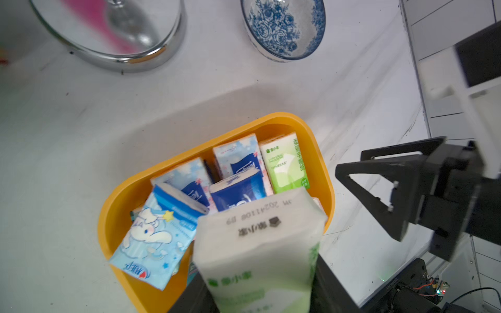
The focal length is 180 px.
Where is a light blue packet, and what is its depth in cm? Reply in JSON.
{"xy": [150, 251], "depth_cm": 15.2}
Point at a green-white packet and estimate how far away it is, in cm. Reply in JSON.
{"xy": [258, 241], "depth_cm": 6.3}
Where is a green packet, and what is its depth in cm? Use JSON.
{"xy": [280, 151], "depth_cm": 21.5}
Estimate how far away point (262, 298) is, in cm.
7.2
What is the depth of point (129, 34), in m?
0.188
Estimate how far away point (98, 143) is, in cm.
20.0
